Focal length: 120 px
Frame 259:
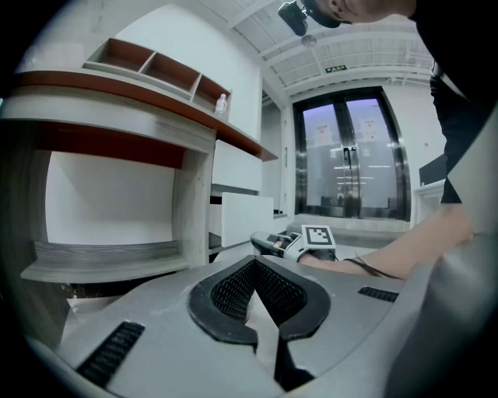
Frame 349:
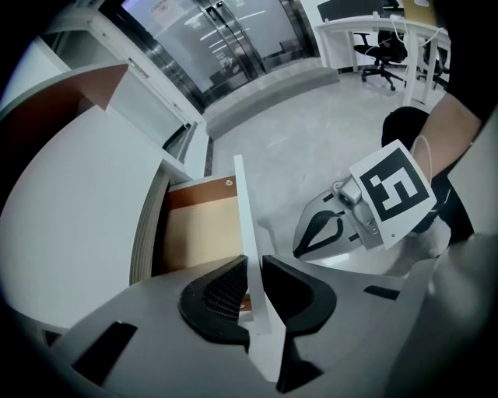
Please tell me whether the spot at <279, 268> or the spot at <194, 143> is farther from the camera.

the spot at <194, 143>

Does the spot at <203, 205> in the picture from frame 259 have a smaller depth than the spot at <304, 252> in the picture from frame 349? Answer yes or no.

no

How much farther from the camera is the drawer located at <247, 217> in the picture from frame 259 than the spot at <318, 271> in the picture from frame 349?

0.240 m

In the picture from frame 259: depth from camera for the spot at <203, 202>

0.287 m

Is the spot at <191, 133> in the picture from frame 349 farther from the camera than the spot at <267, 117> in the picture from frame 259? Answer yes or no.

no

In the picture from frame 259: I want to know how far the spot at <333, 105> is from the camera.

1.579 m

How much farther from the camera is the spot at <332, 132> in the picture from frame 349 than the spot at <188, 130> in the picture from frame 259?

0.442 m

